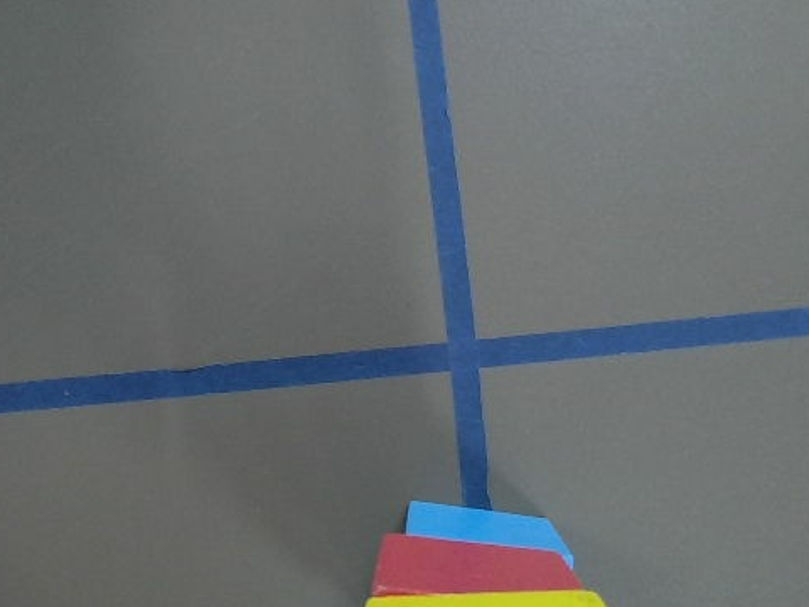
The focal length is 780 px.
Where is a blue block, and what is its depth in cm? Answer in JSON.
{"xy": [430, 520], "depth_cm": 25.3}
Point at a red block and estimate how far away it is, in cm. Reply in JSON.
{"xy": [415, 565], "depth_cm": 20.5}
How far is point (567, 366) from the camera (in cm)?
27.3
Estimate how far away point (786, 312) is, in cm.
27.5
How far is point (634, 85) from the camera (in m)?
0.273
